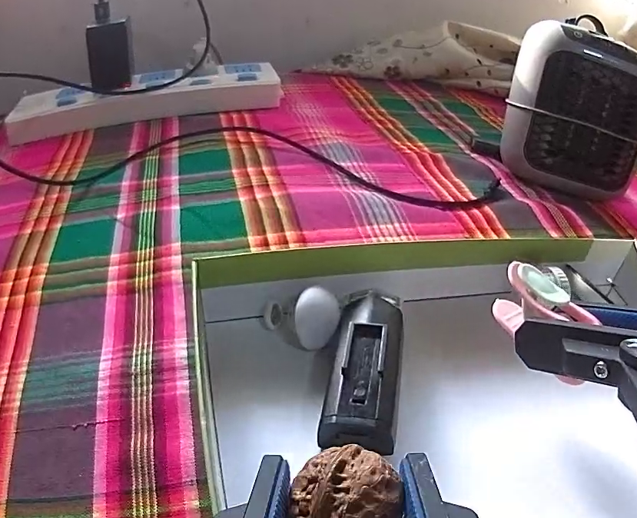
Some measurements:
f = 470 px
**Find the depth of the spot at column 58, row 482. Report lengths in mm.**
roughly 137 mm

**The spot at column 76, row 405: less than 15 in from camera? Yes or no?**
yes

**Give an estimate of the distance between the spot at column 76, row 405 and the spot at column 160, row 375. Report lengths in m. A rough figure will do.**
roughly 0.04 m

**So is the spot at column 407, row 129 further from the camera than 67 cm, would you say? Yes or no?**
no

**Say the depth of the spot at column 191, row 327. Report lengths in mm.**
roughly 199 mm

